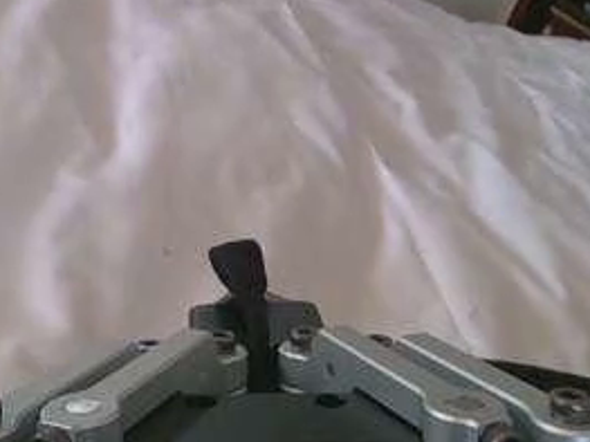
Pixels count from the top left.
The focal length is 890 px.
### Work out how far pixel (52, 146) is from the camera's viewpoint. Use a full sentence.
The camera's distance to pixel (52, 146) comes out to 20.4 inches.

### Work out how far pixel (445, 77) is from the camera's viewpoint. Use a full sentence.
The camera's distance to pixel (445, 77) comes out to 42.8 inches.

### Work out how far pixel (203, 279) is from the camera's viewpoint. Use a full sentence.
The camera's distance to pixel (203, 279) comes out to 18.9 inches.

